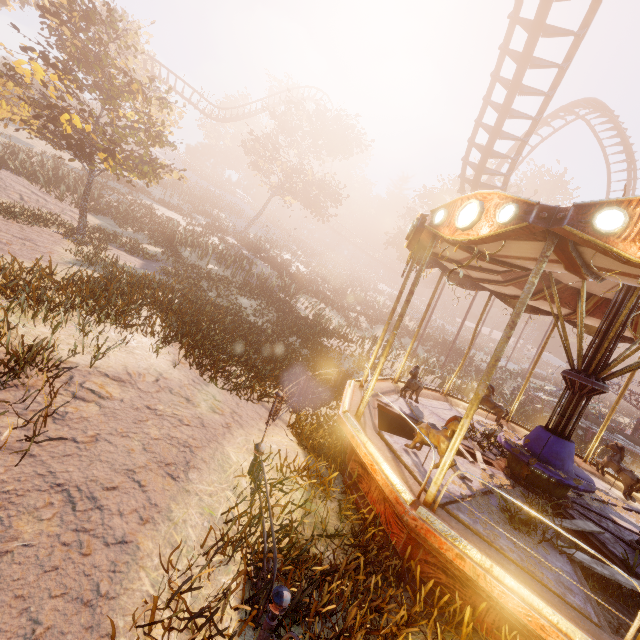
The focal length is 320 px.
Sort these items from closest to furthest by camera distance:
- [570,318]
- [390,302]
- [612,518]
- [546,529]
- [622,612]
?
[546,529] → [622,612] → [612,518] → [570,318] → [390,302]

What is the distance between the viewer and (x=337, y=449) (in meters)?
6.28

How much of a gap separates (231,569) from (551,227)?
475cm

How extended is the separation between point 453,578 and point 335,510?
5.86 ft

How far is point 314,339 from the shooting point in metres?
13.8

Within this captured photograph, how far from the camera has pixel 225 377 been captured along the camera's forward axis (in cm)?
718

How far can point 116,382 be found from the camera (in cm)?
474

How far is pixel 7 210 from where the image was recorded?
1123 cm

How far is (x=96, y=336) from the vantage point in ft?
17.6

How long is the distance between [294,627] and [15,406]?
3.68m

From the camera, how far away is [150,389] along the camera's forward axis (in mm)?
5070

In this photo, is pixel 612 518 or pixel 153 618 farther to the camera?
pixel 612 518

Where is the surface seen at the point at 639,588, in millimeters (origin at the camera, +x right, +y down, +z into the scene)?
(2703, 2271, 2707)

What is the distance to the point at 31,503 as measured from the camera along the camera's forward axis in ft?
8.62

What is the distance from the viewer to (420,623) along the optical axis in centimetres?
340

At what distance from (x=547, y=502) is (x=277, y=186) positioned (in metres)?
33.4

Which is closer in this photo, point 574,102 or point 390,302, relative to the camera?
point 574,102

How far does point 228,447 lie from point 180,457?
0.88 m

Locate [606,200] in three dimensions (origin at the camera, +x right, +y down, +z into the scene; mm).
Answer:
(2600, -1085, 2904)

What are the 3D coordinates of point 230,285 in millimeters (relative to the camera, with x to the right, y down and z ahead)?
(-4119, -1588, 14727)

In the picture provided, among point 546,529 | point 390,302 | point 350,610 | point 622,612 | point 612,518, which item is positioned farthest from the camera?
point 390,302

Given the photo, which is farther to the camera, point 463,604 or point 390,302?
point 390,302

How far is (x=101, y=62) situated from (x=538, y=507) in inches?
636
